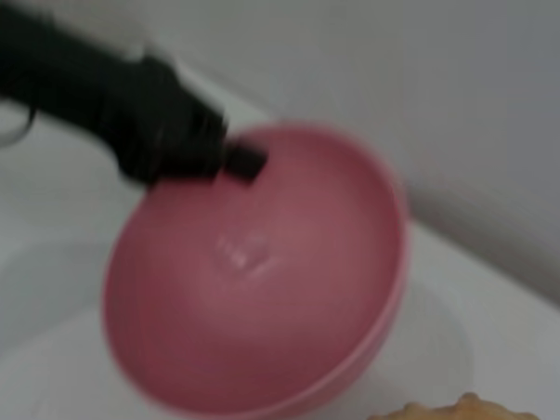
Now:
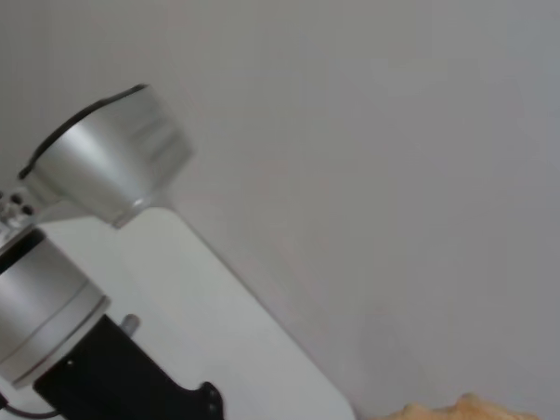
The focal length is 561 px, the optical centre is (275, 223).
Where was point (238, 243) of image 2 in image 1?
[225, 65]
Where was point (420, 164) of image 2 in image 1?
out of view
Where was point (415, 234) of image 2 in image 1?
out of view
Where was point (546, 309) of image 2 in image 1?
out of view
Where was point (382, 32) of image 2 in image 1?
out of view
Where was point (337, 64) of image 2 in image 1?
out of view
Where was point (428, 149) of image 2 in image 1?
out of view
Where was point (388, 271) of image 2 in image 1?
[385, 15]
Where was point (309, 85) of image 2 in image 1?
out of view
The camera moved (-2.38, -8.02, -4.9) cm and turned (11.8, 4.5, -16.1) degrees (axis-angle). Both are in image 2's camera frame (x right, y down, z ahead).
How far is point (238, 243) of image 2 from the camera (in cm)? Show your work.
Same point in image 1: (225, 65)
Lens distortion: small
Without the rotation = (225, 65) rotated by (-11.8, -4.5, 16.1) degrees = (212, 169)
Parallax in y = 169 − 243 = -74 px
Pixels from centre = 169 − 223 = -54 px
Depth = (focal length × move down − pixels from centre × move ahead) ÷ parallax = (561 × (-8.02) − (-54) × (-4.9)) ÷ (-74) = (-4499.22 − 264.6) ÷ (-74) = -4763.82 ÷ (-74) = 64.4 cm
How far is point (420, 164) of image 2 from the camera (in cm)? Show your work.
Same point in image 1: out of view, so can't triangulate
Depth by eye ≈ 43.0 cm
